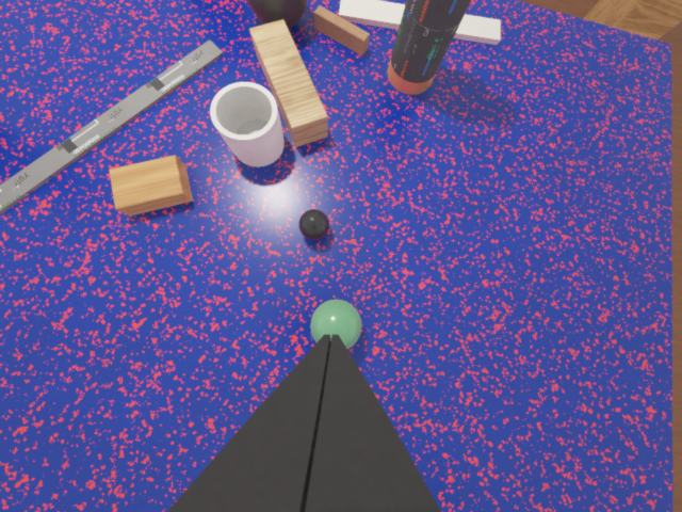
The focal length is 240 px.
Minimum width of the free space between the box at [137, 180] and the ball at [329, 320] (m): 0.160
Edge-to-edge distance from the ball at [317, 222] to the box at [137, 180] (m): 0.107
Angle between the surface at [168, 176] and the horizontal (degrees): 0
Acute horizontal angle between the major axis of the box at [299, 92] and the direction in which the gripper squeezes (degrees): 68
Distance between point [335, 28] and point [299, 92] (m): 0.106
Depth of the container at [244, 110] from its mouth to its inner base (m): 0.039
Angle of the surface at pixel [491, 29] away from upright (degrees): 90
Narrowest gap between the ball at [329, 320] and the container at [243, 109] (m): 0.149
